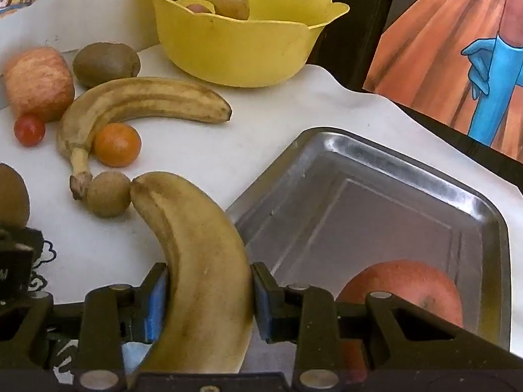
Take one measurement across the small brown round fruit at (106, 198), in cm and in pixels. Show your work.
True span ≈ 2.8 cm
Edge pixels: (106, 171), (106, 218)
Apparent span = 218 - 171 = 47 px
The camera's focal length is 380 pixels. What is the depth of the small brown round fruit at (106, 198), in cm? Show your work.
Distance = focal length * true span / apparent span = 380 * 2.8 / 47 = 22.6 cm
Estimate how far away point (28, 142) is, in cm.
26.3
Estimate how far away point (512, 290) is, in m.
0.223
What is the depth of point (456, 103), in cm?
61.5
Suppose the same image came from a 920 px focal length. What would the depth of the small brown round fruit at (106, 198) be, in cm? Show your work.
Distance = focal length * true span / apparent span = 920 * 2.8 / 47 = 54.8 cm
